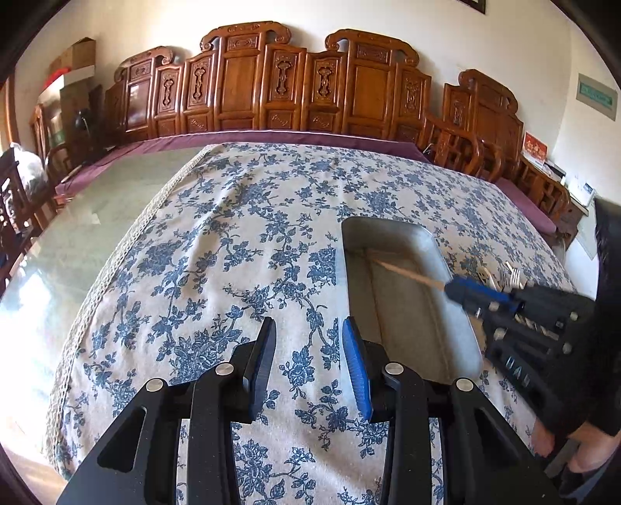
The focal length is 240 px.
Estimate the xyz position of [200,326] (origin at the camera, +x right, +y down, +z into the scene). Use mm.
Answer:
(-114, 64, 222)

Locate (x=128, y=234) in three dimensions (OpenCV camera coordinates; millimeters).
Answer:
(-304, -51, 313)

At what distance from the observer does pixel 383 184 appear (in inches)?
18.98

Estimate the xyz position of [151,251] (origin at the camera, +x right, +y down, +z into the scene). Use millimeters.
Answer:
(-229, -18, 288)

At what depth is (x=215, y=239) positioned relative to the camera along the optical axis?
0.317 m

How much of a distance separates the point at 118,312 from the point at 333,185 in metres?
0.421

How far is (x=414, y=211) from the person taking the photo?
41.6 centimetres

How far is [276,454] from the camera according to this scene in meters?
0.146

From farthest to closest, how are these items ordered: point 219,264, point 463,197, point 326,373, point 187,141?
point 187,141 > point 463,197 > point 219,264 > point 326,373

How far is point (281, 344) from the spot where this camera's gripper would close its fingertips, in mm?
104

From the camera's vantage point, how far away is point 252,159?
51.1cm

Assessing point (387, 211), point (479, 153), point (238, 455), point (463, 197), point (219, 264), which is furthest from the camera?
point (479, 153)

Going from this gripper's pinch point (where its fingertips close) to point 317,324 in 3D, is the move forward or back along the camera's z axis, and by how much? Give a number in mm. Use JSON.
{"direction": "forward", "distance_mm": 109}

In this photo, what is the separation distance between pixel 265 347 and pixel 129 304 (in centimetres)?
23.6

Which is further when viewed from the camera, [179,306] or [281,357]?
[179,306]

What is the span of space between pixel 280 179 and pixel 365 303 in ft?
1.023

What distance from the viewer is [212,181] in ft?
1.444

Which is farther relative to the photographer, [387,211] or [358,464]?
[387,211]

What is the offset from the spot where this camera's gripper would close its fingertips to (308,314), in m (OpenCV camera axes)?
(-0.002, 0.017, 0.116)

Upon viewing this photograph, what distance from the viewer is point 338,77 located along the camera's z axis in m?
0.974

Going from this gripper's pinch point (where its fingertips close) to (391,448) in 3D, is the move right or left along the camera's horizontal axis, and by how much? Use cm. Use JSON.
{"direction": "right", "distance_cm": 2.2}

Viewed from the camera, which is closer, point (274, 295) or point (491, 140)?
point (274, 295)

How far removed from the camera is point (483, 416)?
5.0 centimetres

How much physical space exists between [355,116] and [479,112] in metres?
0.839

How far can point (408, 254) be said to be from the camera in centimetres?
31.5

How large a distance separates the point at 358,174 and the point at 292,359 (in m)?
0.434

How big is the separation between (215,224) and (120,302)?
0.589ft
